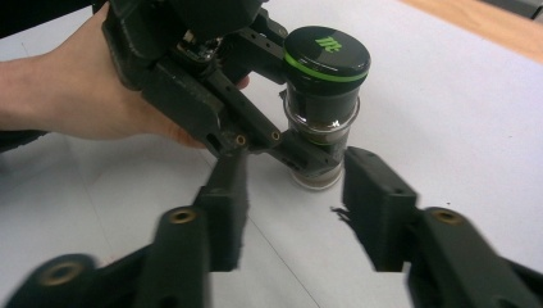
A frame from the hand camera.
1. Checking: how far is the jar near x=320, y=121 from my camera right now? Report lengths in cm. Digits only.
14.2
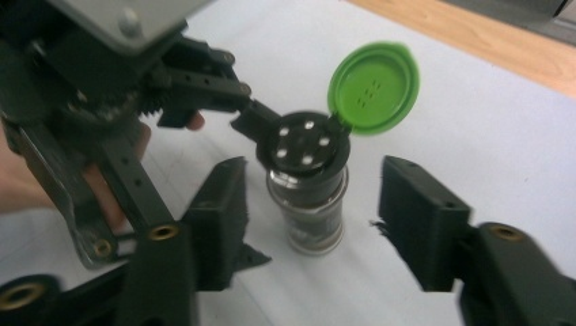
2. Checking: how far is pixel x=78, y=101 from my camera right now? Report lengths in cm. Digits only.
10.9
